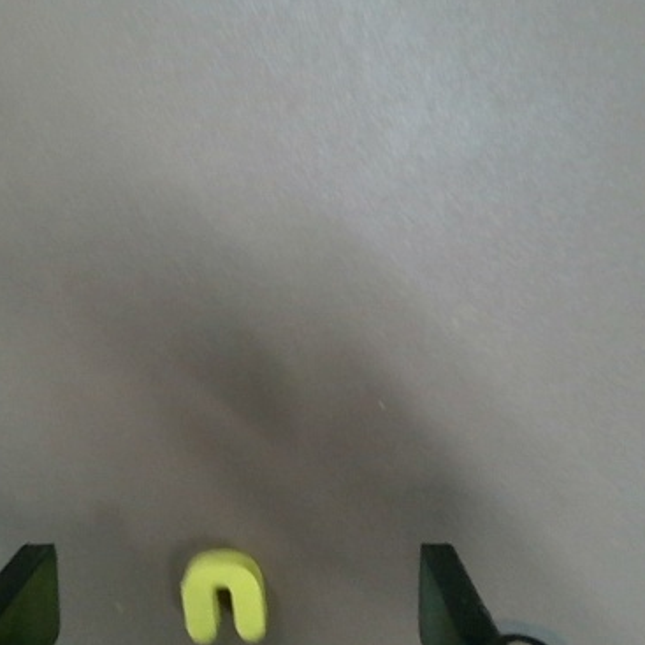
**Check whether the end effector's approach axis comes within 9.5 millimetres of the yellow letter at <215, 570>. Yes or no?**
no

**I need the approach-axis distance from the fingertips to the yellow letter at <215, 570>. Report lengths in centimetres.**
3.3

